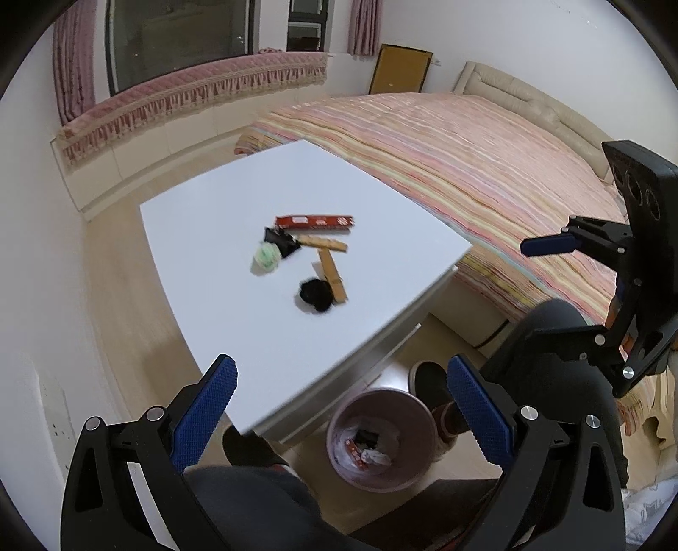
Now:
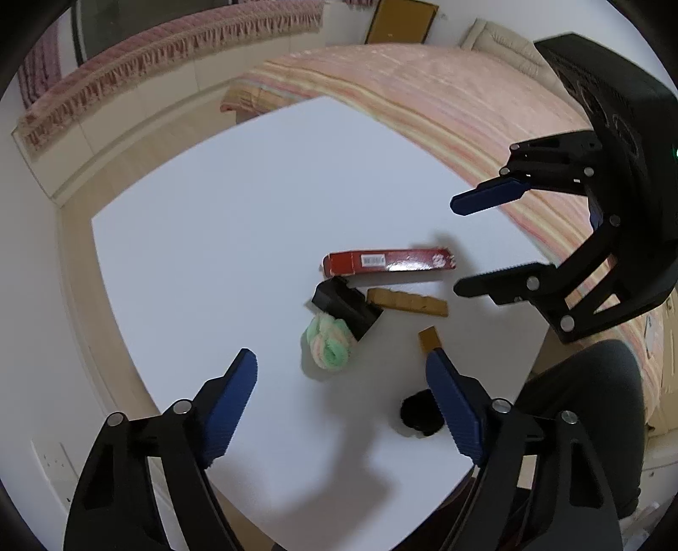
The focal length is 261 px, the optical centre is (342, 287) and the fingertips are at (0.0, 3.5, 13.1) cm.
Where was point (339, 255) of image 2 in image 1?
[281, 217]
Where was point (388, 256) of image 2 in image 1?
[309, 218]
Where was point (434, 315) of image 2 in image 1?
[337, 250]
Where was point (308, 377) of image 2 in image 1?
[252, 273]
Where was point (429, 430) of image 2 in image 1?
[321, 307]
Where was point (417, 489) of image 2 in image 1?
[309, 350]
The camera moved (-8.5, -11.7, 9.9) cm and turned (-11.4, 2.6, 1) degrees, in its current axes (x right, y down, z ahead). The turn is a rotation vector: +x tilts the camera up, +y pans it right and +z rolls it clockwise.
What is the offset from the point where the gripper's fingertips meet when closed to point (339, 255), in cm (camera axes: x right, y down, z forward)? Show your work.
Match in image 1: (281, 217)
Lens distortion: small
With the camera's turn undone = (281, 217) rotated by (11.4, -2.6, -1) degrees = (261, 157)
Disparity in y = 157 − 255 = -98 px
Pixels from centre = 157 − 287 = -130 px
Depth = (focal length × move down − pixels from centre × move ahead) / disparity = (261 × (-11.7) − (-130) × 9.9) / (-98) = (-3053.7 − (-1287)) / (-98) = -1766.7 / (-98) = 18.0 cm
Right of the camera = (x − centre x) × depth / focal length = (339 − 342) × 18.0 / 261 = -0.2 cm
Down from the camera = (y − centre y) × depth / focal length = (255 − 287) × 18.0 / 261 = -2.2 cm
Offset = (right, down, depth) − fingertips = (-0.2, -2.2, 18.0) − (0.0, 3.5, 13.1) = (-0.2, -5.7, 4.9) cm
Between the fingers? no
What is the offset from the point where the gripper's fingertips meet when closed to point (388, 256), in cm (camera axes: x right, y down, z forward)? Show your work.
Match in image 1: (309, 218)
Lens distortion: small
With the camera's turn undone = (309, 218) rotated by (11.4, -2.6, -1) degrees = (292, 159)
Disparity in y = 159 − 256 = -97 px
Pixels from centre = 159 − 287 = -128 px
Depth = (focal length × move down − pixels from centre × move ahead) / disparity = (261 × (-11.7) − (-128) × 9.9) / (-97) = (-3053.7 − (-1267.2)) / (-97) = -1786.5 / (-97) = 18.4 cm
Right of the camera = (x − centre x) × depth / focal length = (388 − 342) × 18.4 / 261 = 3.2 cm
Down from the camera = (y − centre y) × depth / focal length = (256 − 287) × 18.4 / 261 = -2.2 cm
Offset = (right, down, depth) − fingertips = (3.2, -2.2, 18.4) − (0.0, 3.5, 13.1) = (3.2, -5.7, 5.3) cm
Between the fingers? no
